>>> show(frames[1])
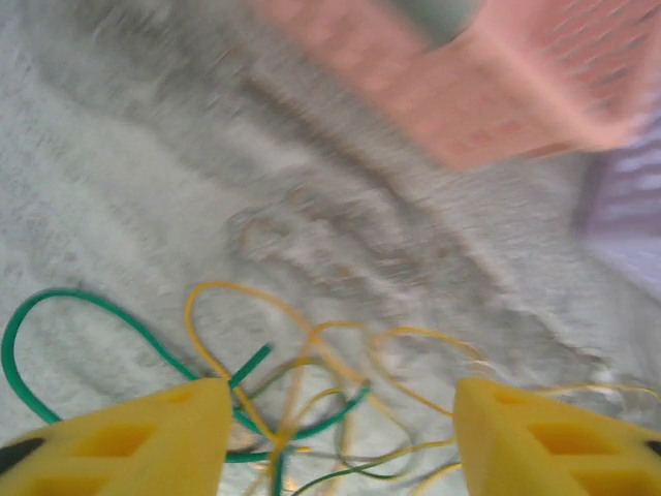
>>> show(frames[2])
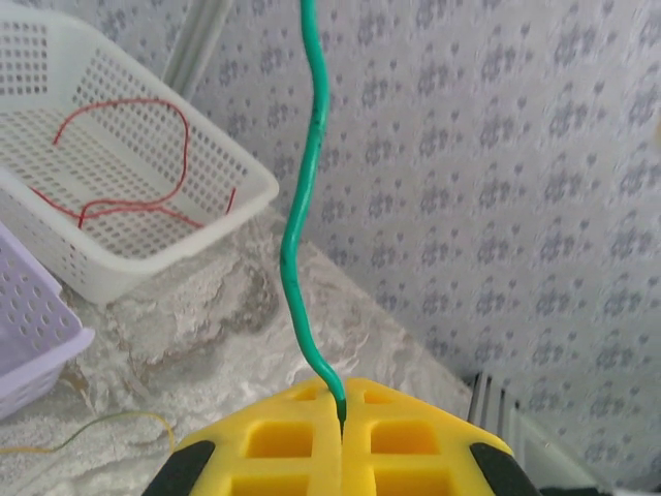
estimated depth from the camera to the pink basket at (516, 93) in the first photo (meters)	0.117
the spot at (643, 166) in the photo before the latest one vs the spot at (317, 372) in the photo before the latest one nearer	spot at (317, 372) in the photo before the latest one
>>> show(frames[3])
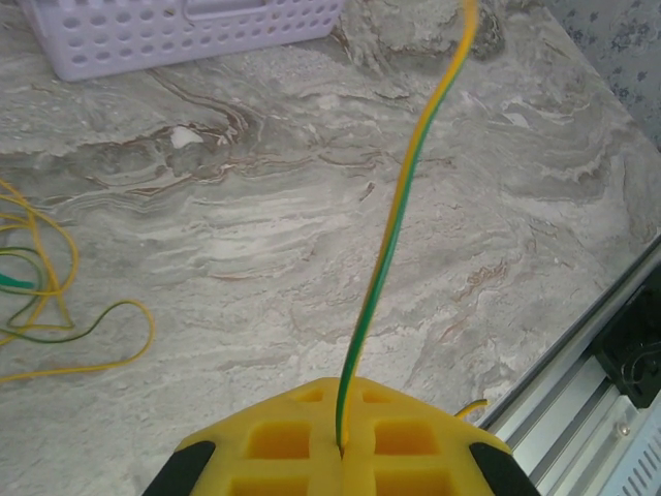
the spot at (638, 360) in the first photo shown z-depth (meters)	0.240
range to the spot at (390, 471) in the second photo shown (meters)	0.059
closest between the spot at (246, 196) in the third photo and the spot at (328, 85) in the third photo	spot at (246, 196) in the third photo
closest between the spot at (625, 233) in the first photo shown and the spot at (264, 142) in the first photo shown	spot at (264, 142) in the first photo shown
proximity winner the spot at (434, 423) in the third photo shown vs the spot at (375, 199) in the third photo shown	spot at (434, 423) in the third photo shown
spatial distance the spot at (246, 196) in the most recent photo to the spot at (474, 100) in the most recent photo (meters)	0.289
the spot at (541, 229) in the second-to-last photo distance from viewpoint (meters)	0.570
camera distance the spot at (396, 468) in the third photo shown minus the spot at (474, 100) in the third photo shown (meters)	-0.384
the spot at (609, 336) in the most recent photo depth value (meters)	0.372
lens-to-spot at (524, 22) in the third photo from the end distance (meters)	0.222
